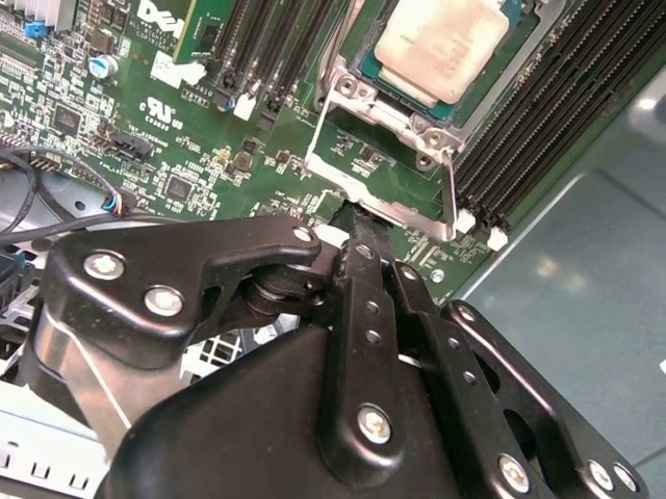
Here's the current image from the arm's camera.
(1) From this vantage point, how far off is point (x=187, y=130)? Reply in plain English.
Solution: It's 7.7 inches away.
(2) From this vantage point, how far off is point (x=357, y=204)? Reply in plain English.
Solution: It's 6.4 inches away.
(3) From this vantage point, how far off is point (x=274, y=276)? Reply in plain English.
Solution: It's 4.3 inches away.
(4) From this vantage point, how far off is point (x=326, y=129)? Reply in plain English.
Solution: It's 7.6 inches away.
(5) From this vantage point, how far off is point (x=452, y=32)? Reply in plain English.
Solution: It's 6.4 inches away.
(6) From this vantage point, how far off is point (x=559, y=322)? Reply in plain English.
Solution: It's 6.8 inches away.
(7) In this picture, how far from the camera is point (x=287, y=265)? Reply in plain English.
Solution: Estimated at 4.4 inches.
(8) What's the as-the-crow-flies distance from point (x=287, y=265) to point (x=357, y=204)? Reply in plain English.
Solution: It's about 2.3 inches.
